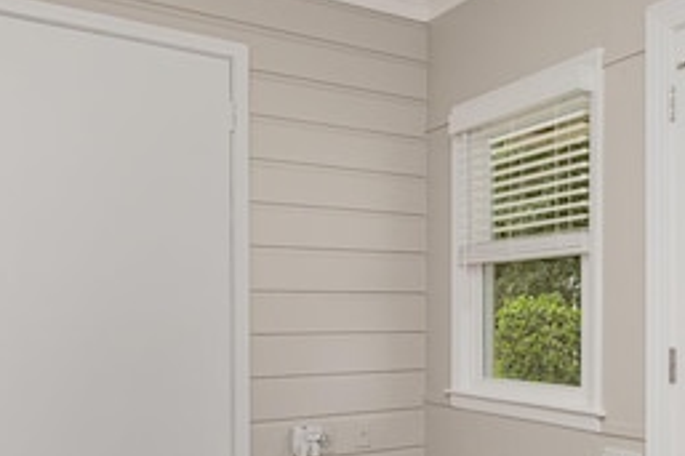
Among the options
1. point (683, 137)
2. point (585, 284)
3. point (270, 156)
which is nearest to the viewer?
point (683, 137)

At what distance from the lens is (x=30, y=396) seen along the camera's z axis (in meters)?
3.08

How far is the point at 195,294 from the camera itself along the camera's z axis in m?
3.36

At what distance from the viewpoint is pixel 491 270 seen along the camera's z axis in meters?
3.50

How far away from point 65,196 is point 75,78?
428 mm

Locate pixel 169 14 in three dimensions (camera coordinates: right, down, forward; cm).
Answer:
(-63, -80, 345)

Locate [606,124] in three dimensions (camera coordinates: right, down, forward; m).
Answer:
(0.90, -0.35, 2.72)

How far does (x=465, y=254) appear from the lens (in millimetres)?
3521

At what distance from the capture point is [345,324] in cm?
364

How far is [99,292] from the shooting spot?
3.21 meters

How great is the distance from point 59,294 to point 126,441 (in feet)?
1.93

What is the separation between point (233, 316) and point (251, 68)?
1.02m

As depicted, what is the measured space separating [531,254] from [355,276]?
2.88ft

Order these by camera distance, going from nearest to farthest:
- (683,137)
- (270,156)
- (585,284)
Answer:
1. (683,137)
2. (585,284)
3. (270,156)

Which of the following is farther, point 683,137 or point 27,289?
point 27,289

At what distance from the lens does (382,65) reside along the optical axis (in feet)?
12.6

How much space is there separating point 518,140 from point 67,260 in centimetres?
174

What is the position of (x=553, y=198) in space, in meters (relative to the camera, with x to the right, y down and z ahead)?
(0.80, -0.11, 3.04)

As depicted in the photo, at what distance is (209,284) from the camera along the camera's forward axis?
339 centimetres

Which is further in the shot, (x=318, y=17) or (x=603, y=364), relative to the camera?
(x=318, y=17)

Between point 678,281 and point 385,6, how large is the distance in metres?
2.02

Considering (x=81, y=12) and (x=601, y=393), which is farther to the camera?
(x=81, y=12)

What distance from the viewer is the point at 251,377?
3.43 meters
